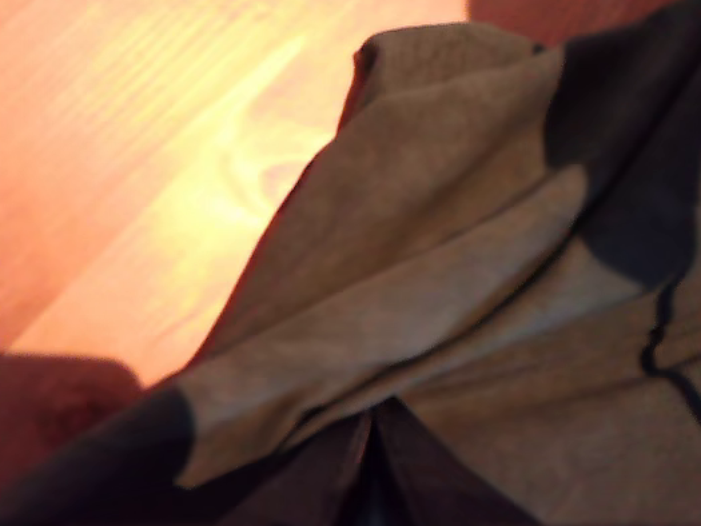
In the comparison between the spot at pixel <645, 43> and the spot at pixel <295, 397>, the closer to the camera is the spot at pixel <295, 397>.
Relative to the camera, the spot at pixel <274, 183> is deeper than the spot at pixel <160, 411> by 0.9 inches.
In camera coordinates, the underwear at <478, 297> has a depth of 5.3 inches.
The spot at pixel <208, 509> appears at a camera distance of 4.6 inches.
